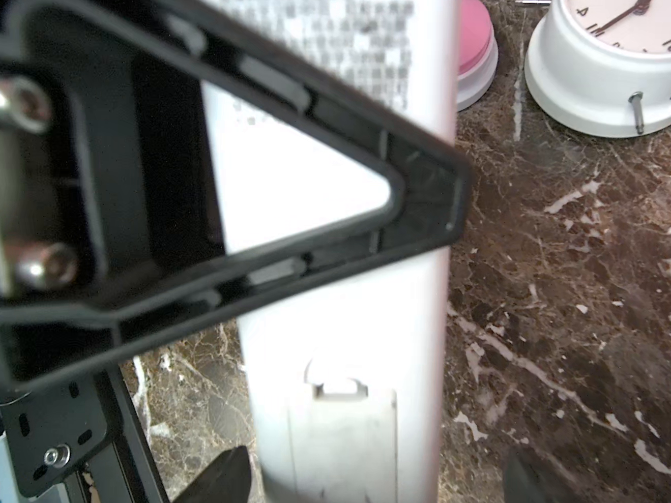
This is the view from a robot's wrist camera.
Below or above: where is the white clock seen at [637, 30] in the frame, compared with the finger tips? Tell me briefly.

In the frame, the white clock seen at [637, 30] is above the finger tips.

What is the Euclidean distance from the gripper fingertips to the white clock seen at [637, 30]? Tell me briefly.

Measured at the fingertips, my distance to the white clock seen at [637, 30] is 26.7 cm.

